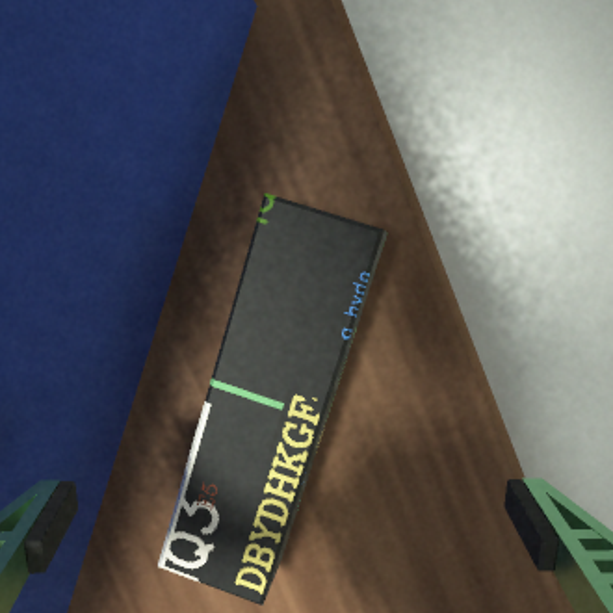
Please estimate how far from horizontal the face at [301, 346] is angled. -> 0°
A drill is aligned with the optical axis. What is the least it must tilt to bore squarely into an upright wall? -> 81°
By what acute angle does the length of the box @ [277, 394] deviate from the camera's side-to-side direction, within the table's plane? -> 73°
